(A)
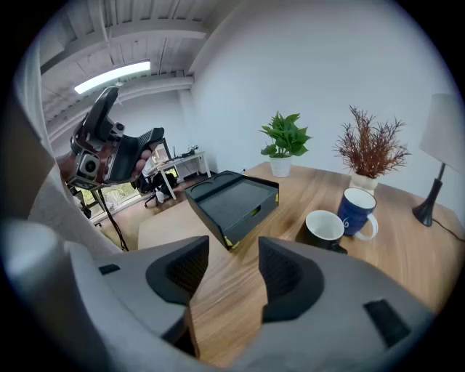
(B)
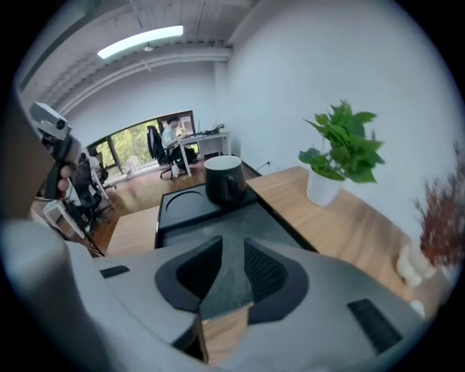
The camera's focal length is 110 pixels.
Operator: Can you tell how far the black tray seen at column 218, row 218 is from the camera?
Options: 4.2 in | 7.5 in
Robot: 7.5 in
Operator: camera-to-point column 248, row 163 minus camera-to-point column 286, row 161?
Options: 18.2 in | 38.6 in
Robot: 38.6 in
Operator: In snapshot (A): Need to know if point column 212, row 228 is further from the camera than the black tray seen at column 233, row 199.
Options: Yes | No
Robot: No
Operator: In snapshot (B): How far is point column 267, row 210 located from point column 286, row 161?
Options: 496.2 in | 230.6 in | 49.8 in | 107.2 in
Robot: 49.8 in
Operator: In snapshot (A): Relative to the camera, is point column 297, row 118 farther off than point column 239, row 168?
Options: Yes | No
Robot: No
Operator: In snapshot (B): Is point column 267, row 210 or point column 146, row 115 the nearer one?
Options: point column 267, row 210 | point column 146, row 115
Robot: point column 267, row 210
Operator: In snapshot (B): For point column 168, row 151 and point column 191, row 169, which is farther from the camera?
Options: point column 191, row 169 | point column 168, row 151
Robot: point column 191, row 169
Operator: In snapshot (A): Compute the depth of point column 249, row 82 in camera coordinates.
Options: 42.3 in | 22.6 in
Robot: 42.3 in
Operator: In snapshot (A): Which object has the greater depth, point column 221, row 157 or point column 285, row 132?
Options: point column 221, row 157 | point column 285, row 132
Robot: point column 221, row 157
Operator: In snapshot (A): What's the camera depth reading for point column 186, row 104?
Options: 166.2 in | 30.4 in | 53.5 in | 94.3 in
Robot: 94.3 in
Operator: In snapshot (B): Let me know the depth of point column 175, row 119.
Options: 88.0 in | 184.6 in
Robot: 88.0 in
